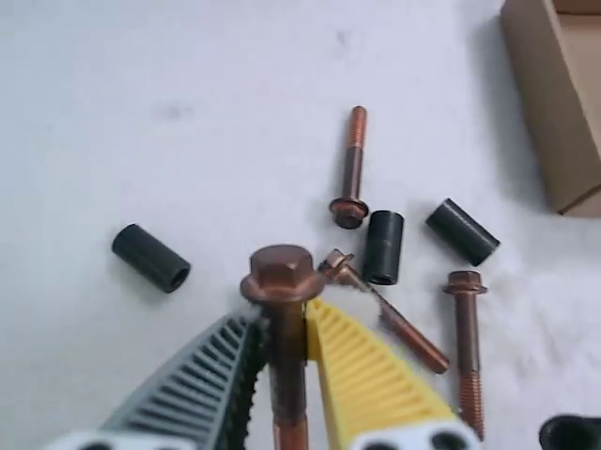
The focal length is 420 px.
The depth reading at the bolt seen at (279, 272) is 4.3 in.
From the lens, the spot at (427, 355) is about 8.0 in away.
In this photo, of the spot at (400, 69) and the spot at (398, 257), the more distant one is the spot at (400, 69).
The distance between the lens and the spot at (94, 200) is 9.0 in.
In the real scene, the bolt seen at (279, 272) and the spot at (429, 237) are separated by 5.7 in, point to point.
